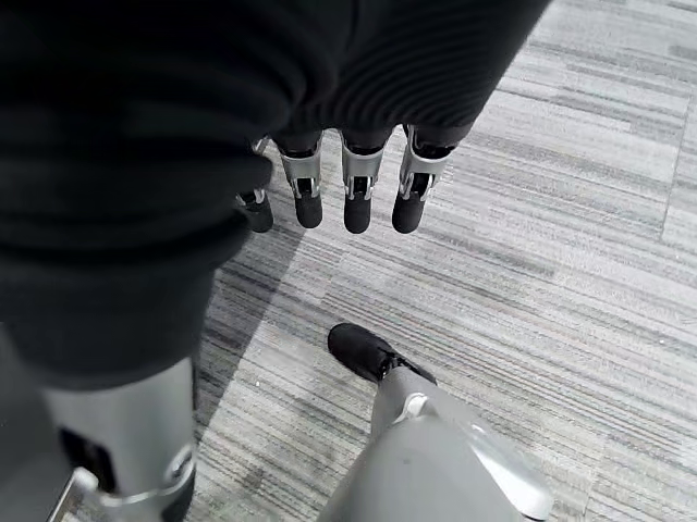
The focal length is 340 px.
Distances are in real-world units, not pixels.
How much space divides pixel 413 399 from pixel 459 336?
0.930 ft

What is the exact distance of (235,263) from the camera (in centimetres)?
62.5

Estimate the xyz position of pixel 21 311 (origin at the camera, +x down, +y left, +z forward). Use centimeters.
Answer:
(0.5, 4.6, 5.1)

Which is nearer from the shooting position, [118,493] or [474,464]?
[118,493]

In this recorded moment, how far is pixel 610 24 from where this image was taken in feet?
2.128

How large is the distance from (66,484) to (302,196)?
366 mm

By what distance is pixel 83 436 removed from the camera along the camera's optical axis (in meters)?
0.063

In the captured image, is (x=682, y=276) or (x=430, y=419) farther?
(x=682, y=276)

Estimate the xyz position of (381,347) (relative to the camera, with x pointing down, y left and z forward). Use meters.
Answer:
(0.104, -0.076, 0.515)

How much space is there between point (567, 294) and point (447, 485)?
0.499 metres

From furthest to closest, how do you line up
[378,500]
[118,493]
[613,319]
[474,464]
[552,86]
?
[552,86], [613,319], [474,464], [378,500], [118,493]

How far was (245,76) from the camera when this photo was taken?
0.055 meters

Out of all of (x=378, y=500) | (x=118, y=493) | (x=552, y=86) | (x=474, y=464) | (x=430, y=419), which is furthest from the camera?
(x=552, y=86)

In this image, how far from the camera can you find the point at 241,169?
0.063m

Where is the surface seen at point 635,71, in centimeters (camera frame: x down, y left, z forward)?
(-37.7, -55.1, 61.2)

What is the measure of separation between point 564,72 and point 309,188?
72.6cm

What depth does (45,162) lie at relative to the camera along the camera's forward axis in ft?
0.148

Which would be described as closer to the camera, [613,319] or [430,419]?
[430,419]

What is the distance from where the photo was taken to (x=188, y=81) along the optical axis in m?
0.050

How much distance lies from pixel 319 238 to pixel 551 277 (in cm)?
37.9

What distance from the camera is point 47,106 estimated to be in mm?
43

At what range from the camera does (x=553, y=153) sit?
1.940 feet

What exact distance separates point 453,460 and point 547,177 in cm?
57.7
